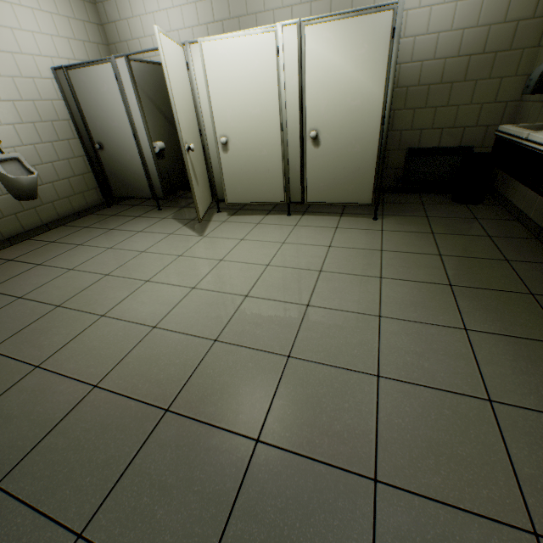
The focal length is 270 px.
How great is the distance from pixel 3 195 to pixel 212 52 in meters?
3.11

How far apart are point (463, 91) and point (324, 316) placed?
3.52 m

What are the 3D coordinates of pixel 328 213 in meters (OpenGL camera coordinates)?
(0.77, 0.78, -3.64)

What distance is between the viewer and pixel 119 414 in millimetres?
1389

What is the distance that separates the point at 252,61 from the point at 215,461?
11.4ft

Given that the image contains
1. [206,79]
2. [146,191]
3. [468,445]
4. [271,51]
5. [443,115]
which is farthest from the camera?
[146,191]

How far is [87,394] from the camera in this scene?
1504 millimetres

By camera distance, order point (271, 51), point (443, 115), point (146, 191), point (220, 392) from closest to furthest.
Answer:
point (220, 392), point (271, 51), point (443, 115), point (146, 191)

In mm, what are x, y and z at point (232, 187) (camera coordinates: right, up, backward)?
(-512, 1107, -3598)

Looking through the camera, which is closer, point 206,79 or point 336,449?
point 336,449

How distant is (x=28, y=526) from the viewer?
103cm

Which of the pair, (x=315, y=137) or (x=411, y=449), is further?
(x=315, y=137)

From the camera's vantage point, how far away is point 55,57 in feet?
12.4

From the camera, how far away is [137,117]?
144 inches

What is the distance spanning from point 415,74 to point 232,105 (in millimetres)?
2340

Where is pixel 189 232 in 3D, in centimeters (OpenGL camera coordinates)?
(-104, 50, -346)

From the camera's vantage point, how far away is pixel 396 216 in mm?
3354

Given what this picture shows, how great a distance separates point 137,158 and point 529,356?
187 inches

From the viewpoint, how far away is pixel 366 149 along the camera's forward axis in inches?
117

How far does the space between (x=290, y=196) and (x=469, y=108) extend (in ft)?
8.14

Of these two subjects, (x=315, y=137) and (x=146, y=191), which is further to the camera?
(x=146, y=191)

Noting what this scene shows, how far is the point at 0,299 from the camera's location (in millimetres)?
2426

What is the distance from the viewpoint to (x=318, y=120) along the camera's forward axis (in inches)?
117
